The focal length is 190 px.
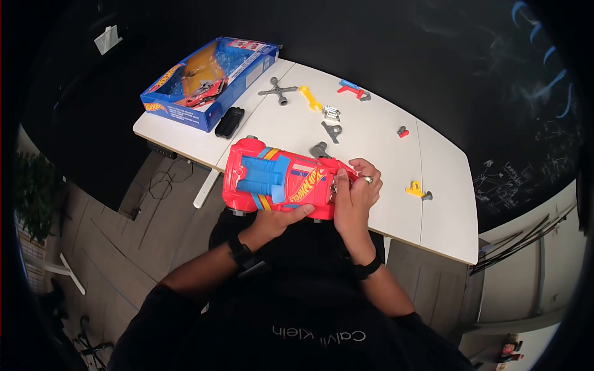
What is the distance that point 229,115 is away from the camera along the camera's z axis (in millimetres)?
491

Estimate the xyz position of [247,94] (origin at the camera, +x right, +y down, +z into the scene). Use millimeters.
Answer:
(-182, -316, 561)

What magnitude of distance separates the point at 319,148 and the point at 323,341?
16.60 inches

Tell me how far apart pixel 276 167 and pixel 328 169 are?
89 millimetres

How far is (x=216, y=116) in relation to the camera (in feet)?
1.55

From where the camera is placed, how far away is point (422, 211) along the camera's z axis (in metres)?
0.51

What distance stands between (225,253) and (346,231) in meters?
0.22

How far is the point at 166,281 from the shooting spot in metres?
0.26

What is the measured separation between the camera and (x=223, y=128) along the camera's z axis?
475mm

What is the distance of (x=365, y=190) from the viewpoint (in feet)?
1.01

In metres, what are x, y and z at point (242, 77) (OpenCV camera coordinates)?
(-0.186, -0.349, 0.504)

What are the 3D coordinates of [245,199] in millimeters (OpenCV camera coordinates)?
(-81, 16, 266)

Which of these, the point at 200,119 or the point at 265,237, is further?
the point at 200,119

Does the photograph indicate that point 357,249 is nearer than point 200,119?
Yes

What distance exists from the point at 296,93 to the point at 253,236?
1.663ft

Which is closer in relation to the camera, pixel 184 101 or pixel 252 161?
pixel 252 161

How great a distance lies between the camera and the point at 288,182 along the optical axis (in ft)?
0.93

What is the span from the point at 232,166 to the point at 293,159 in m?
0.09

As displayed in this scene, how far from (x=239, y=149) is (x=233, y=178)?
0.143ft

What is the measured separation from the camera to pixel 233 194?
0.855 feet

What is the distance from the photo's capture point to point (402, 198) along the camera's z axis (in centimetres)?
52.0
